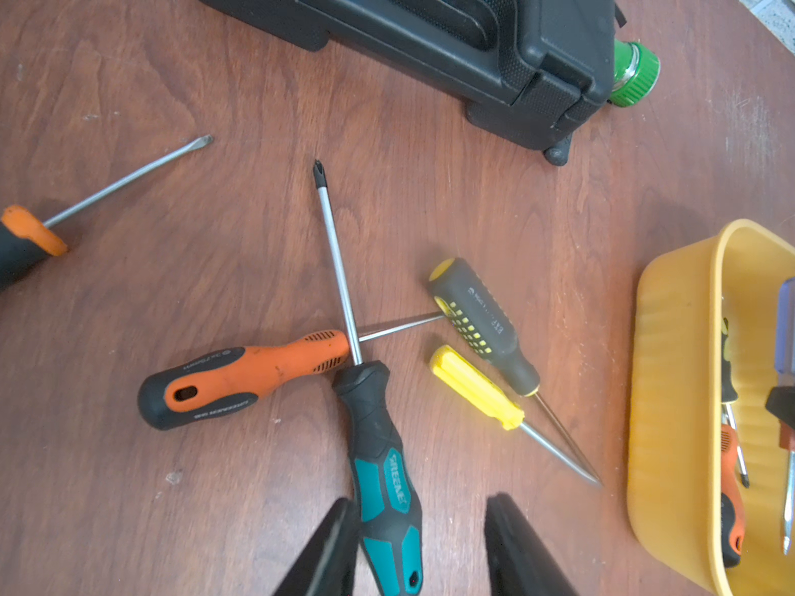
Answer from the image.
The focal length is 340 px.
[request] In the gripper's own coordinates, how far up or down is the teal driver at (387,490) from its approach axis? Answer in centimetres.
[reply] down by 5.0 cm
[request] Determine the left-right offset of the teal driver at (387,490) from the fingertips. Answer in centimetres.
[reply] left by 1.7 cm
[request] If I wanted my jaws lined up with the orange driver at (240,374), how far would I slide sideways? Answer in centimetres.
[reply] left by 7.7 cm
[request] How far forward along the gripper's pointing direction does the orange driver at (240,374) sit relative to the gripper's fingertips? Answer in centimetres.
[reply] 5.4 cm
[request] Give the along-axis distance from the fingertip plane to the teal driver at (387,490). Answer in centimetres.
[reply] 4.3 cm
